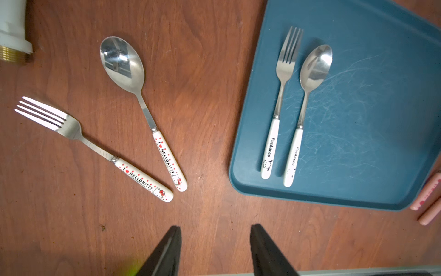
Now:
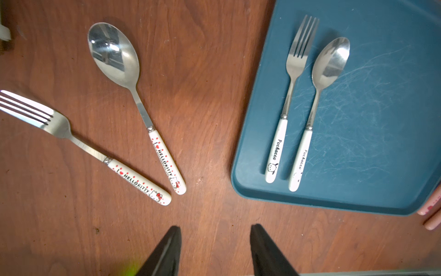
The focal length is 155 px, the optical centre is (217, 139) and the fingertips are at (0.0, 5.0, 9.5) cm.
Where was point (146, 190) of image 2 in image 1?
[150, 187]
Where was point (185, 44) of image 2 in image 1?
[185, 54]
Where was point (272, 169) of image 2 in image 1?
[267, 165]
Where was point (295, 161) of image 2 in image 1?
[289, 158]
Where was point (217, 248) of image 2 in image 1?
[218, 245]
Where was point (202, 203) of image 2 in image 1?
[202, 200]
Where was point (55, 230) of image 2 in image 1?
[64, 228]
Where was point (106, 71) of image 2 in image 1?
[114, 79]
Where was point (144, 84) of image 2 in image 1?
[148, 89]
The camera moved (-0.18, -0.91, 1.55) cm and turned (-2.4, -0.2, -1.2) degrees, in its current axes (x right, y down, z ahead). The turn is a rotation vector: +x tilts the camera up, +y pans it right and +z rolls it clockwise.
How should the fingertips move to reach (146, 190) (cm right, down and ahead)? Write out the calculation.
In image 1: (150, 187)
Lens distortion: small
Corrected for the turn = (150, 187) rotated by (2.4, 0.2, 1.2) degrees = (151, 179)
Parallax in y = 179 − 190 = -11 px
Pixels from centre = 179 − 139 = 40 px
Depth = (focal length × move down − pixels from centre × move ahead) ÷ parallax = (155 × (-0.91) − 40 × 1.55) ÷ (-11) = (-141.05 − 62) ÷ (-11) = -203.05 ÷ (-11) = 18.5 cm
Right of the camera ≈ -8.5 cm
Down from the camera ≈ 5.7 cm
Offset = (right, down, depth) − fingertips = (-8.5, 5.7, 18.5) − (0.0, 5.0, 9.5) = (-8.5, 0.7, 9.0) cm
Between the fingers? no
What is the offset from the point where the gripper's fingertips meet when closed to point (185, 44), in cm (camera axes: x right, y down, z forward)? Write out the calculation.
In image 1: (185, 54)
Lens distortion: small
Corrected for the turn = (185, 54) rotated by (2.4, 0.2, 1.2) degrees = (187, 45)
Parallax in x = 187 − 185 = 2 px, too small to triangulate
Depth ≈ 15.6 cm
Right of the camera ≈ -3.3 cm
Down from the camera ≈ -9.0 cm
Offset = (right, down, depth) − fingertips = (-3.3, -9.0, 15.6) − (0.0, 5.0, 9.5) = (-3.3, -14.0, 6.1) cm
Between the fingers? no
